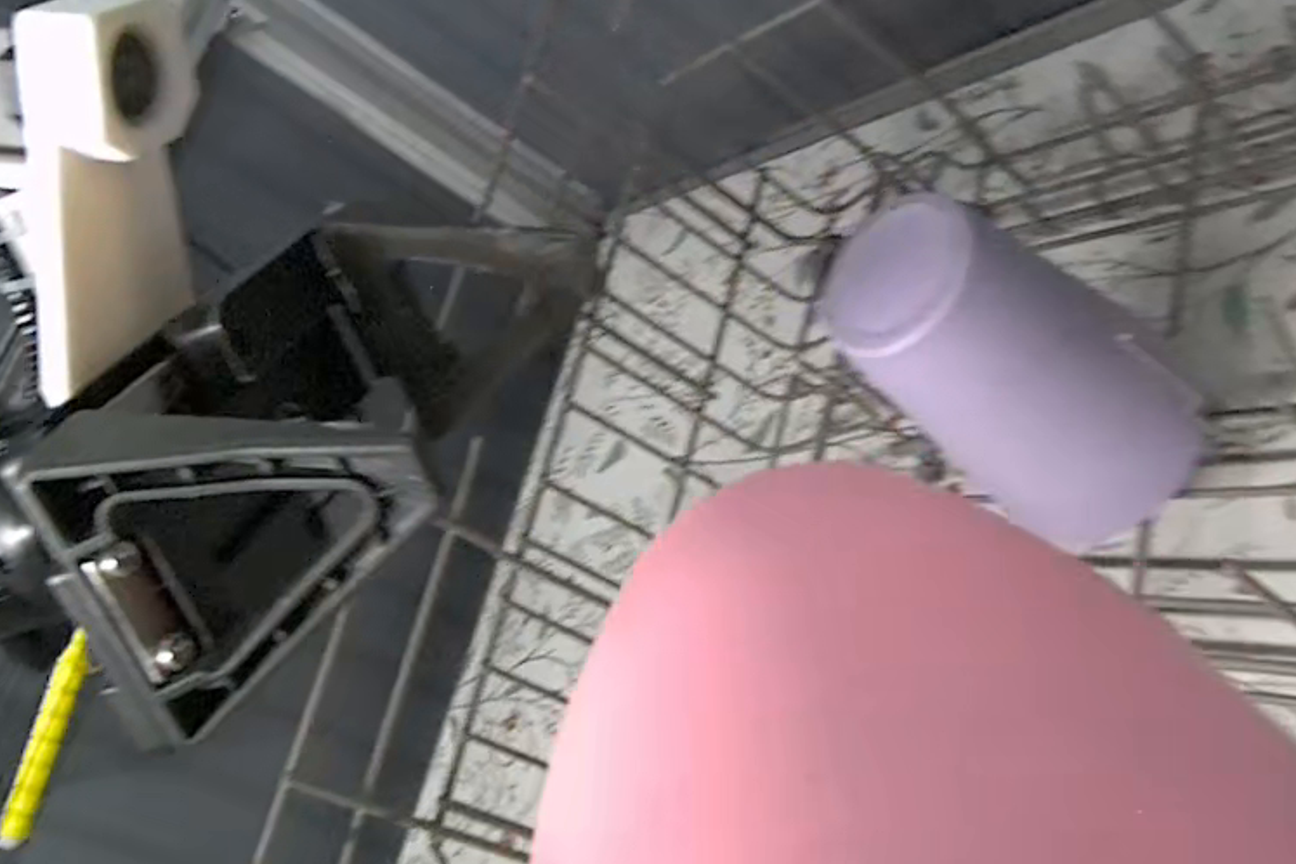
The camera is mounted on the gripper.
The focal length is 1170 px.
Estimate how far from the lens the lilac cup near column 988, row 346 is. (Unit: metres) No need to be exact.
0.39m.
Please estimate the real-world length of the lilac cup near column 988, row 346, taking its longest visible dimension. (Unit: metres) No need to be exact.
0.14m.
